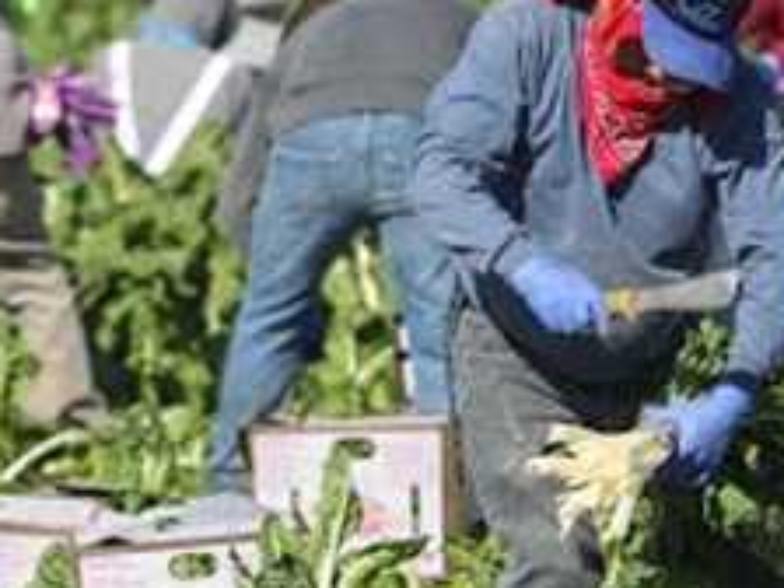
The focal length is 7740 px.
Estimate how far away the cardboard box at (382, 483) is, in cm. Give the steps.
Endpoints: (252, 492), (459, 492)
True span: about 36.8 cm
Apparent span = 459 - 252 = 207 px
Distance from the camera = focal length * true span / apparent span = 7740 * 36.8 / 207 = 1376.0 cm
